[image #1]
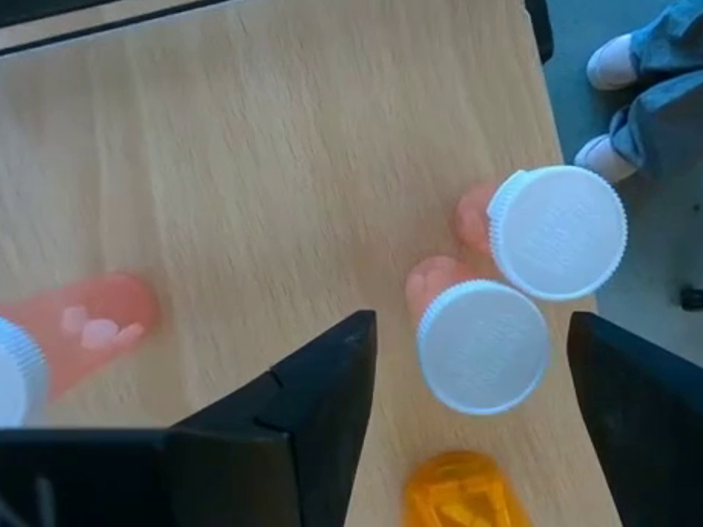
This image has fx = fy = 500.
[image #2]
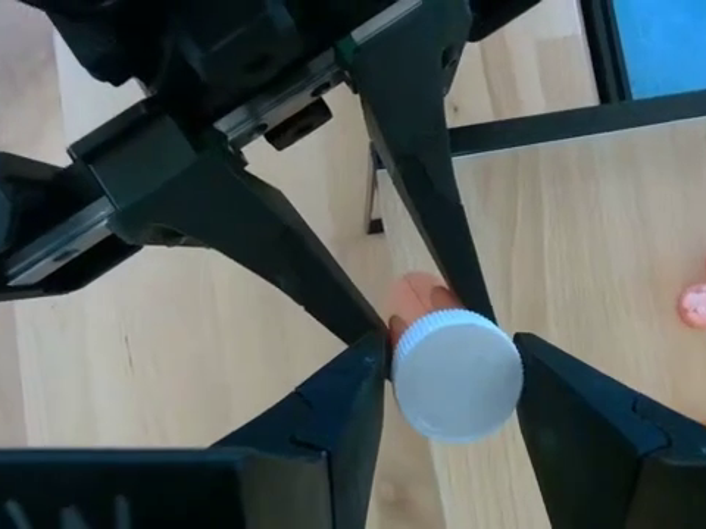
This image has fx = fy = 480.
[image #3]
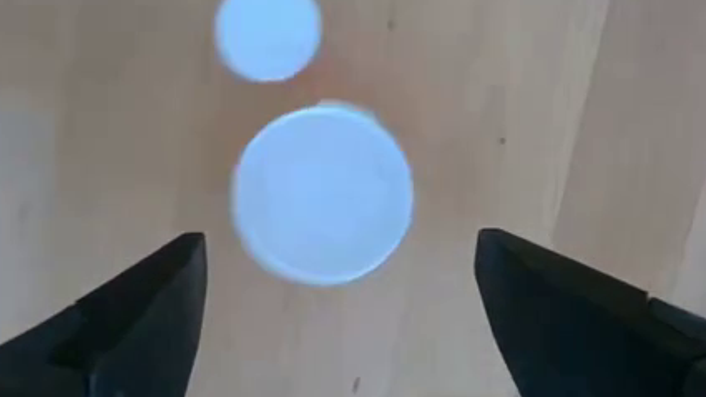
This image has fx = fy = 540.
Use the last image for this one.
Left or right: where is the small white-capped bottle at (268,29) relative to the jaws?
Left.
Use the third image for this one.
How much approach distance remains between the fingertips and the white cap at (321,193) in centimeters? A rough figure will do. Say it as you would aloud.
Three centimetres.
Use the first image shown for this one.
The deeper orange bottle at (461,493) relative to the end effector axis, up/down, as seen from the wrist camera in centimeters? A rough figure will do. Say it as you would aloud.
Down seven centimetres.
